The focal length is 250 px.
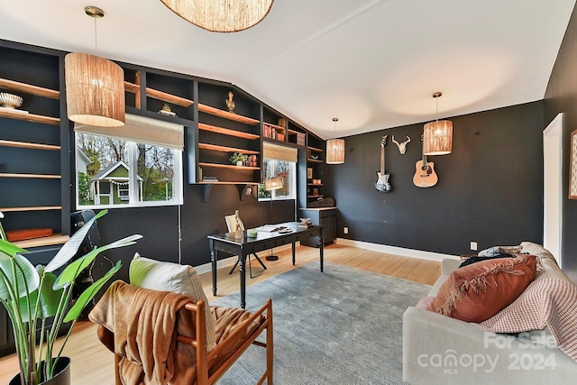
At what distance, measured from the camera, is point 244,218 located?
14.6 ft

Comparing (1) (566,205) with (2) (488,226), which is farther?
(2) (488,226)

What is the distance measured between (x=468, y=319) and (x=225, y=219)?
3.13 m

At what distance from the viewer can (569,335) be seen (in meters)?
1.01

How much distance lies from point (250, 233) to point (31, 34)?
105 inches

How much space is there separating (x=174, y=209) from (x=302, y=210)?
271cm

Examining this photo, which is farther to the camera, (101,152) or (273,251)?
(273,251)

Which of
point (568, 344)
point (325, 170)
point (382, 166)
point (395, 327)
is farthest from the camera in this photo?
point (325, 170)

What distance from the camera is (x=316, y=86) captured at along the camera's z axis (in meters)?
3.56

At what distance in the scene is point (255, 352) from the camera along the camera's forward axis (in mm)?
1927

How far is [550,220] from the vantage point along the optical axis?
3256 millimetres

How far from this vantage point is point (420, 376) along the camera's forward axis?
4.28 ft

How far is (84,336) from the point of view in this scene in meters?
2.16

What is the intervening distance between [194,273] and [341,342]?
57.6 inches

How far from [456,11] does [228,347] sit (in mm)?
3055

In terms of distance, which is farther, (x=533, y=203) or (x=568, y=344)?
(x=533, y=203)

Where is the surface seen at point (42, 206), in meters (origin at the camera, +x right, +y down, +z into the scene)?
(-2.40, 0.13, 2.43)

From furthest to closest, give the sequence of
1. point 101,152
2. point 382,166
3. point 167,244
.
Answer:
point 382,166 → point 167,244 → point 101,152

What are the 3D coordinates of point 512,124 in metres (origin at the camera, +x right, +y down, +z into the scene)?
(3.35, -1.01, 3.72)

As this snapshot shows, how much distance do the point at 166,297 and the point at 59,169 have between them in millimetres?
2389

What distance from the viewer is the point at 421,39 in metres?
2.46

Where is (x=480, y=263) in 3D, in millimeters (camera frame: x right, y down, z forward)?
(1180, 439, 1534)

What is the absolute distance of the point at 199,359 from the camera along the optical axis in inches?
42.9
